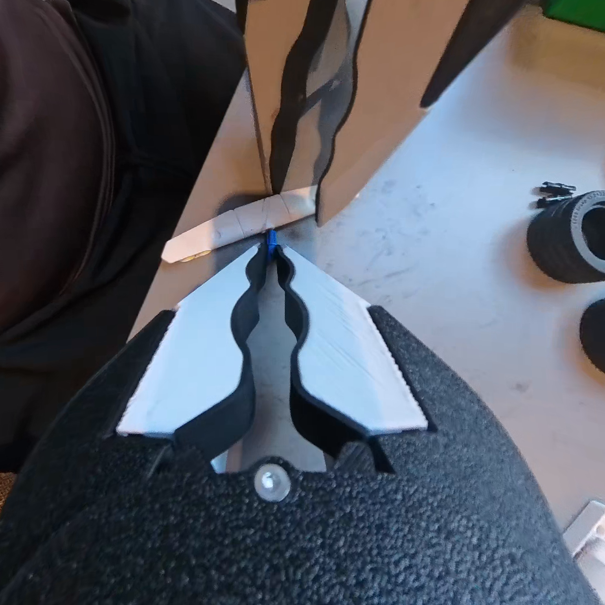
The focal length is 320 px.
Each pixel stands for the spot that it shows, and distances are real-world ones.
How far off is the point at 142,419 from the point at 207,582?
0.105ft

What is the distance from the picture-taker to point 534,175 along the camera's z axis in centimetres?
18.3

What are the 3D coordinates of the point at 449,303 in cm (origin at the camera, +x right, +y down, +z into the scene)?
(7.3, 0.0, 16.8)

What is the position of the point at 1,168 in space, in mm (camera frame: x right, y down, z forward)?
(-160, -71, 149)

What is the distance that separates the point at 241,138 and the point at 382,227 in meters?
0.086

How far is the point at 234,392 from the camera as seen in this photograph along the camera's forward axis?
2.80 inches

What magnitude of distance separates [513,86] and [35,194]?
0.936 feet

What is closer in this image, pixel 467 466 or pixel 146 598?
pixel 146 598

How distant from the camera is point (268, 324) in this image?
0.151 metres

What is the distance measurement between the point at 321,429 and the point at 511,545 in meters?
0.035

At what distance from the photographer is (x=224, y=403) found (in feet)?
0.225

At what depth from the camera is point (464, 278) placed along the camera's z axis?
17.0 cm

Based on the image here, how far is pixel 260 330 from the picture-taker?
0.150 m

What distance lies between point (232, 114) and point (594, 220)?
19.5 centimetres

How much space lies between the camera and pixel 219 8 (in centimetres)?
28.3

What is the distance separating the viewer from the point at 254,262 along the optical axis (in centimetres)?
12.1

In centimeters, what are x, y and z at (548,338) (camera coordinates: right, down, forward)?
(12.4, 1.7, 17.5)

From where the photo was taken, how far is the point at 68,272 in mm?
200

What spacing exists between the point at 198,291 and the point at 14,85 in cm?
17.1
